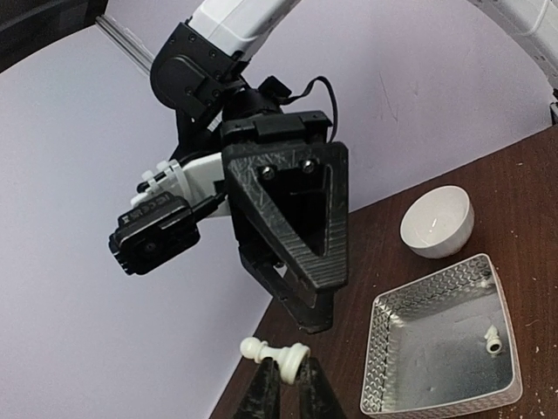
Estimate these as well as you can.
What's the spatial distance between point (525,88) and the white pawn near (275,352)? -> 62.8 centimeters.
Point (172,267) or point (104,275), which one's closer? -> Point (104,275).
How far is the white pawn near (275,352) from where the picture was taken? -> 9.2 centimeters.
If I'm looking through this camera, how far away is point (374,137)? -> 63.6 centimeters.
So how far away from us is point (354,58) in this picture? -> 52.4 centimeters.
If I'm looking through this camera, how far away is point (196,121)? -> 21.2 centimeters.
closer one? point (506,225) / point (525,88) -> Point (506,225).
